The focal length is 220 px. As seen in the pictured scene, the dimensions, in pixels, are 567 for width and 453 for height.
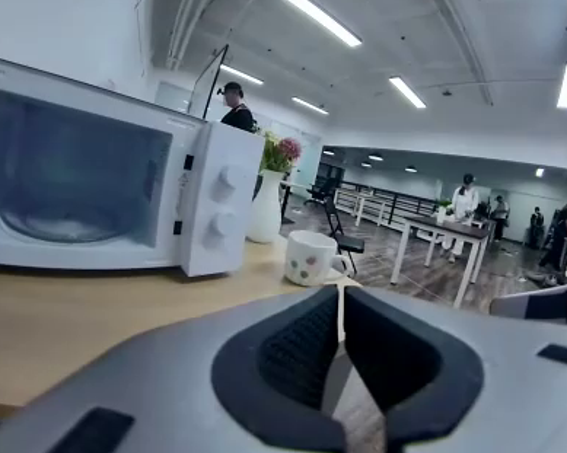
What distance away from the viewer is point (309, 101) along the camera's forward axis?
5114 millimetres

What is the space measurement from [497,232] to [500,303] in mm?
6333

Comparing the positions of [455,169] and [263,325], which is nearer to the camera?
[263,325]

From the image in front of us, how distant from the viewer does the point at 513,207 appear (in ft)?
11.582

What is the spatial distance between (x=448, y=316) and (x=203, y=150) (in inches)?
13.49

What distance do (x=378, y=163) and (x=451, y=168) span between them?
72.64 inches

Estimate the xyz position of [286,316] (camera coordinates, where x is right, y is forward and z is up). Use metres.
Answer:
(0.000, 0.087, -0.035)

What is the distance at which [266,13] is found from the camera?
9.190 ft

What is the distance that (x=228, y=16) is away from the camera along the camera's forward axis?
122.04 inches

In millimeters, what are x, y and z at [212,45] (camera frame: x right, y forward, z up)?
(-1952, 4166, 4095)

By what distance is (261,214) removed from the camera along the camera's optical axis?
2.026ft

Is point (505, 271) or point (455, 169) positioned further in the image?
point (455, 169)

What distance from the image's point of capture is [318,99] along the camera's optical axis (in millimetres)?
5131

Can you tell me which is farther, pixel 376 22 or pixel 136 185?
pixel 376 22

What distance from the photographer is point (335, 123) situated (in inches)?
207.56

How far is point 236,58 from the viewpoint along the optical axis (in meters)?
4.368

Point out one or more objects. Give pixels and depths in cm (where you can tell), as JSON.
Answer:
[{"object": "microwave", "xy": [92, 188]}, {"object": "cup", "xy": [308, 257], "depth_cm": 41.7}]

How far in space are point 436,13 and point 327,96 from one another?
12.062 ft
